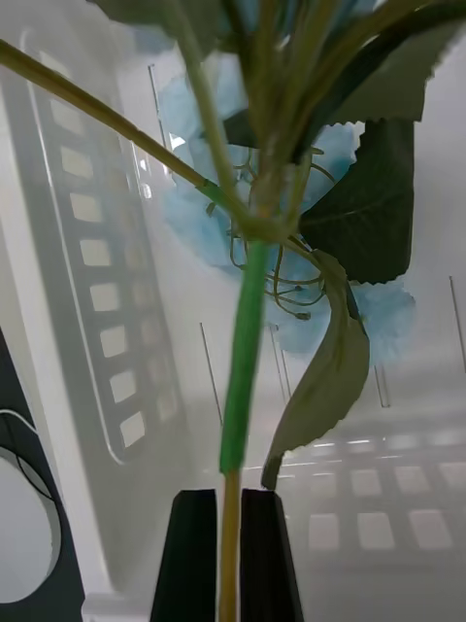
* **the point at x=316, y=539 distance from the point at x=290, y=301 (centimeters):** 13.1
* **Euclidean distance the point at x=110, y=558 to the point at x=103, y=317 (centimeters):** 11.9
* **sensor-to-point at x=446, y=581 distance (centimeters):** 15.3
